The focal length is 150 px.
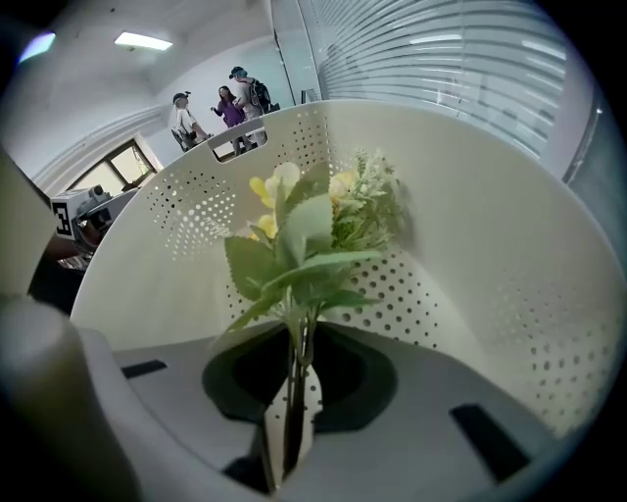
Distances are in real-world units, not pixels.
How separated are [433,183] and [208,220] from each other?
265 millimetres

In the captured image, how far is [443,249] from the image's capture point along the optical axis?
104 mm

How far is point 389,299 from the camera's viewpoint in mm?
132

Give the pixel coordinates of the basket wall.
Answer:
(490, 246)

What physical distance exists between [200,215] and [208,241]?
4.6 centimetres

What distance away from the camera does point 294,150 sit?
0.18 metres

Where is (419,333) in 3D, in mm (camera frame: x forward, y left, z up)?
(109, -105, -79)

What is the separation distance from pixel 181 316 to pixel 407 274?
30.4 cm

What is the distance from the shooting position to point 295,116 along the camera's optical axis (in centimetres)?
15.2

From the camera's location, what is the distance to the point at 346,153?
0.16 metres

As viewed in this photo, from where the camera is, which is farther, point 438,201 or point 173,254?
point 173,254

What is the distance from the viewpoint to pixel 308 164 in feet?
0.66

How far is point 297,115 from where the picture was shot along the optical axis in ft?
0.50

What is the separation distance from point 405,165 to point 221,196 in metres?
0.22

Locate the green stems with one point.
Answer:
[295,377]

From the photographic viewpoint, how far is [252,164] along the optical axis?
17.5cm

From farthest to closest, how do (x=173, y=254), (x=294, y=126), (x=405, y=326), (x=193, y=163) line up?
1. (x=173, y=254)
2. (x=294, y=126)
3. (x=193, y=163)
4. (x=405, y=326)

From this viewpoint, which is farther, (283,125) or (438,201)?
(283,125)

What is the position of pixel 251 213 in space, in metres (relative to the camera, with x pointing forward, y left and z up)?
(0.218, 0.089, 0.057)

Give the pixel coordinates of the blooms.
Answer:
(313,221)
